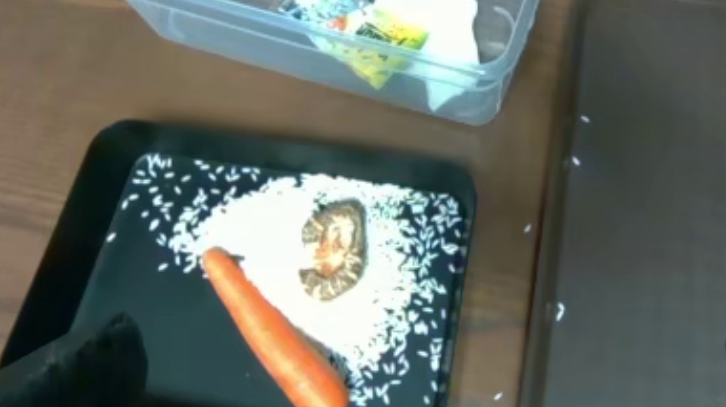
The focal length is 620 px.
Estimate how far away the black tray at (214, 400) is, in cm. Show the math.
True span ≈ 27.0 cm
Edge pixels: (43, 263), (457, 322)
Span in pixels = √((457 − 43)² + (322 − 263)²) = 418 px
Distance = focal length × true span ÷ span in pixels = 620 × 27.0 ÷ 418 = 40.0 cm
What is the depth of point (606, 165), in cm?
43.4
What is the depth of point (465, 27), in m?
0.461
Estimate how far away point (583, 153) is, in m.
0.438
